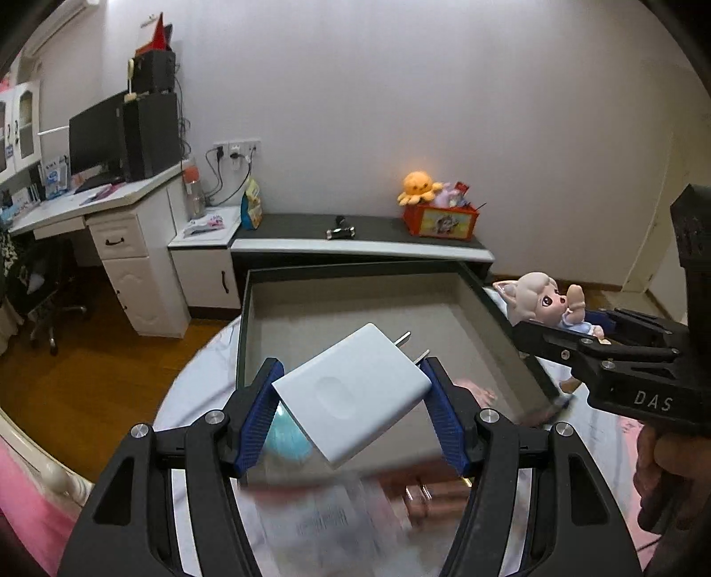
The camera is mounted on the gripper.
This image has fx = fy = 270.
Which is the far one, the spot at column 276, row 469 or the spot at column 361, row 238? Reply in plain English. The spot at column 361, row 238 is further.
Is it the spot at column 401, row 189 or the spot at column 271, row 282 that's farther from the camera? Reply in plain English. The spot at column 401, row 189.
Tell me the distance from the viewpoint to the spot at column 340, row 227. Reply in plain English. Looks like 118.4 cm.
From the spot at column 361, row 238, how far is the spot at column 340, row 227? Reply in plain English. Looks like 10.6 cm.
